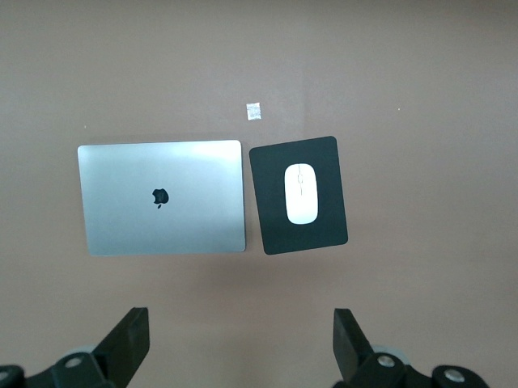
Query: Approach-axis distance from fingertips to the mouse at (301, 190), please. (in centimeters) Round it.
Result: Around 43 cm to go.
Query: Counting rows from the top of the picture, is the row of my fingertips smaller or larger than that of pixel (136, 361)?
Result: The row number is smaller for the fingertips.
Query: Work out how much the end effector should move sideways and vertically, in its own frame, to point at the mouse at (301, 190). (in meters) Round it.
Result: It's 0.08 m right and 0.04 m up.
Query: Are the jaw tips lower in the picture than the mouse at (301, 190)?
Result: Yes.
